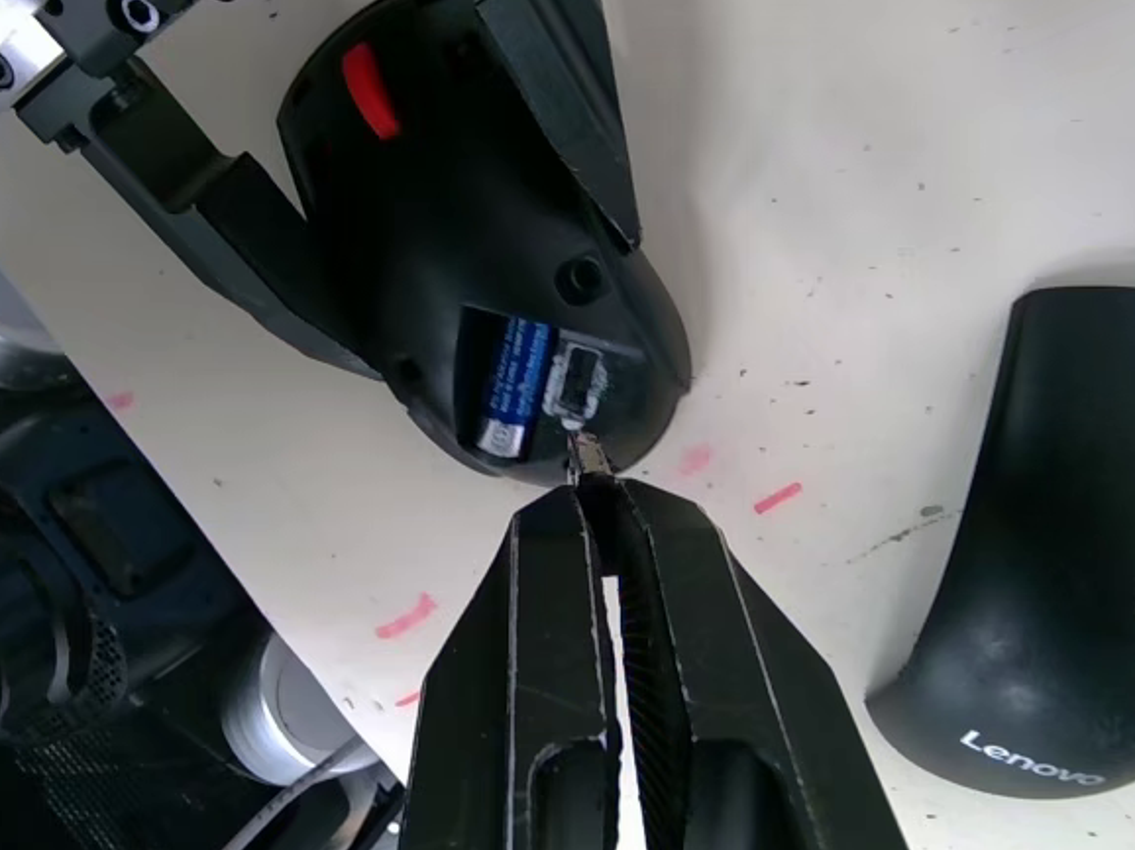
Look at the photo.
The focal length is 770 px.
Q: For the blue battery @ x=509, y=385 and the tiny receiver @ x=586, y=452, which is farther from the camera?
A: The blue battery is the farther one.
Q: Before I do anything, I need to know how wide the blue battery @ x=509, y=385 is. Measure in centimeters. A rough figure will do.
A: It measures about 1 centimeter.
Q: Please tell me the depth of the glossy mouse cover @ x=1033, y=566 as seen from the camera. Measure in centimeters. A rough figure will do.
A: That's 14 centimeters.
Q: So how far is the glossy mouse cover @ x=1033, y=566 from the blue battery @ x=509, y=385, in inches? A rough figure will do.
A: I'd say 4 inches.
